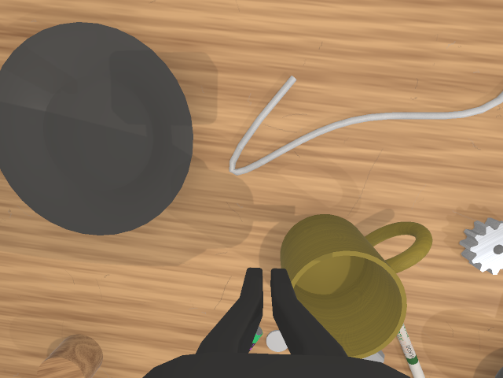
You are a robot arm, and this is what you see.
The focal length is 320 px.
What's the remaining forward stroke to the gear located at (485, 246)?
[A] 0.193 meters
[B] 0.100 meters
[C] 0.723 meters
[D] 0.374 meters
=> B
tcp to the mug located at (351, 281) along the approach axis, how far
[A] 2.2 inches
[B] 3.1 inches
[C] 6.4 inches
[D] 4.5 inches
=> D
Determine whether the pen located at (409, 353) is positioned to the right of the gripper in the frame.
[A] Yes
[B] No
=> A
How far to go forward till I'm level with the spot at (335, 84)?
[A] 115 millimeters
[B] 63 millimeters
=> A
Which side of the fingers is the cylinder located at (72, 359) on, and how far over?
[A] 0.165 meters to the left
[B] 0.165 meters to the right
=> A
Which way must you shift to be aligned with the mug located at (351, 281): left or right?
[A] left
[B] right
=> B
